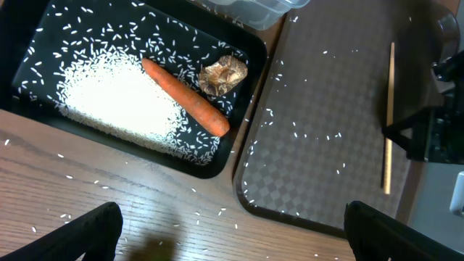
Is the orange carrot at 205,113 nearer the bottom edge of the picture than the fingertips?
No.
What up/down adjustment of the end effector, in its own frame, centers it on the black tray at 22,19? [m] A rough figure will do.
You'd move 0.07 metres up.
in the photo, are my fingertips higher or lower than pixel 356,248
The fingertips are higher in the photo.
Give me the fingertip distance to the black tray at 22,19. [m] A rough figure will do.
Around 0.32 metres to the black tray at 22,19.
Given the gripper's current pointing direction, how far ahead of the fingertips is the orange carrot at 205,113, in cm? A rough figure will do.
20 centimetres along the approach axis.
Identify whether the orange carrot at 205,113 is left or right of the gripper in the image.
That's left.
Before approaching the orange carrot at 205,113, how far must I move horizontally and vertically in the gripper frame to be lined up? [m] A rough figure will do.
Go 0.03 metres left and 0.04 metres down.
